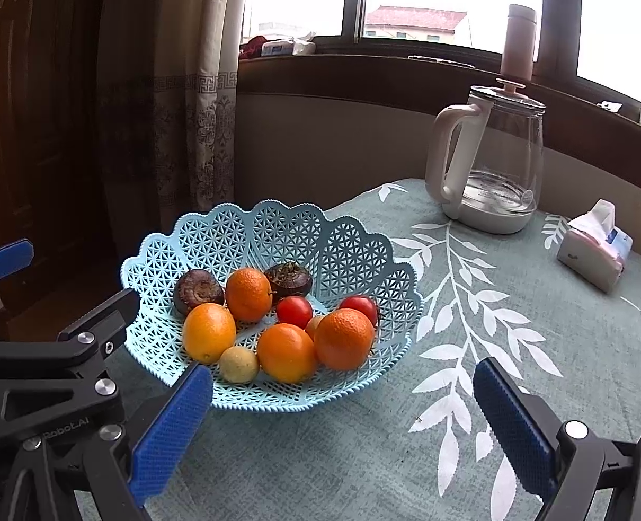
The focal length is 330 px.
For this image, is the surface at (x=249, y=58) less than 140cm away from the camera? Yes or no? yes
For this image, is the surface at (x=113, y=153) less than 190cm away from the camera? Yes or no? yes
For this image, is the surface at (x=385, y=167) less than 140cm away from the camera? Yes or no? yes
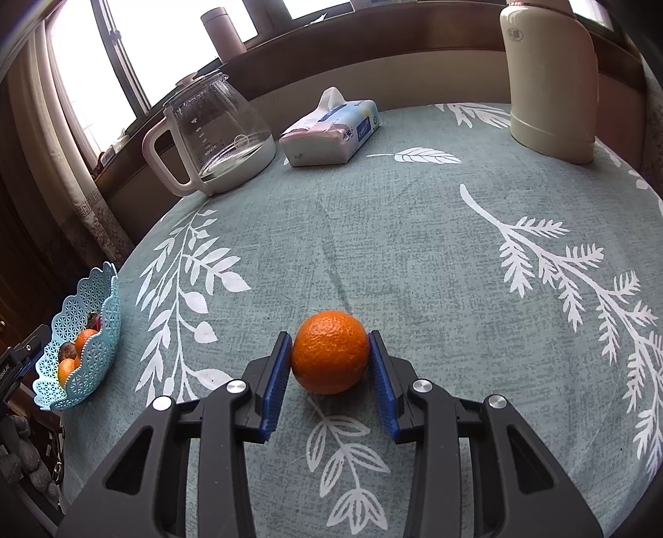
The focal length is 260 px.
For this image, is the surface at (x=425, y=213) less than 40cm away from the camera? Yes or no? yes
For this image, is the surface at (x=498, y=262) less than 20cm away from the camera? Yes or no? yes
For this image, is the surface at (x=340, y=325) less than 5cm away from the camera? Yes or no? no
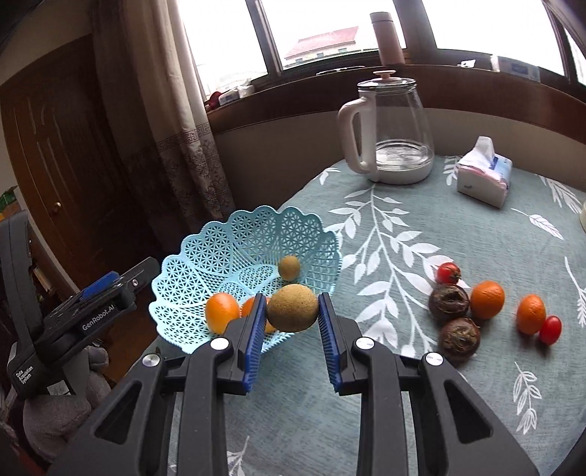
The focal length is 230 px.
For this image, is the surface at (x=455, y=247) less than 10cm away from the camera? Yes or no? no
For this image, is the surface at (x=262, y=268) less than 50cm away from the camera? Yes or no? yes
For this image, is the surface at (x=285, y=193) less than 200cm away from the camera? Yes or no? yes
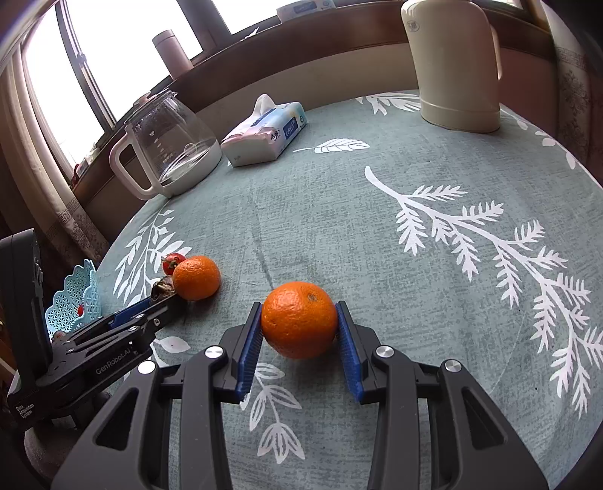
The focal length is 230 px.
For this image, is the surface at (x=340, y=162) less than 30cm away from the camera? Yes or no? yes
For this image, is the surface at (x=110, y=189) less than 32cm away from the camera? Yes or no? no
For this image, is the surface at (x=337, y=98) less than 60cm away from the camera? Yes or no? yes
